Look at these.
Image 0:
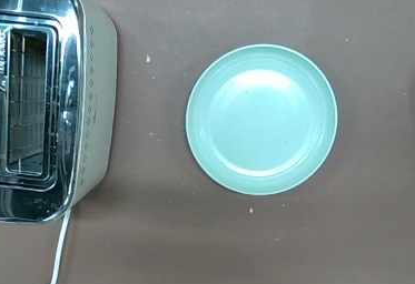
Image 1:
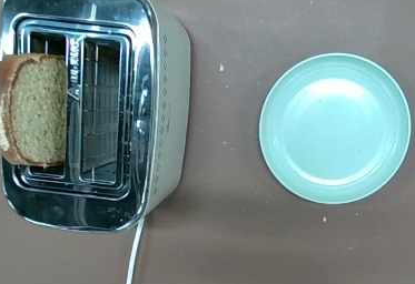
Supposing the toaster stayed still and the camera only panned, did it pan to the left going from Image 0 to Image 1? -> yes
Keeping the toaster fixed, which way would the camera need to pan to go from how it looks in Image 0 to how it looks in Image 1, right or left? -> left
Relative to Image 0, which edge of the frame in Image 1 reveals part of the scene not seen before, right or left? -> left
